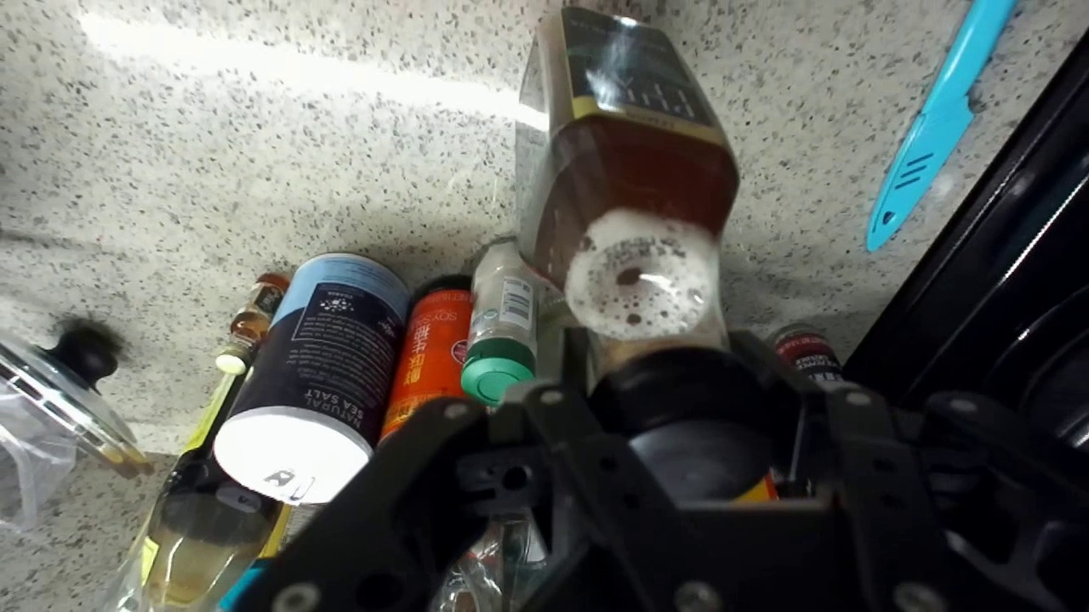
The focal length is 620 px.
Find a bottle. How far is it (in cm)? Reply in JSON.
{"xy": [500, 358], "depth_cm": 33.2}
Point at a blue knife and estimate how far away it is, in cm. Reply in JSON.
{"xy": [943, 120], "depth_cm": 34.9}
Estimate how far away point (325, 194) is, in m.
0.396
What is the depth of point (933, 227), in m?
0.404
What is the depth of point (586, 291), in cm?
16.0
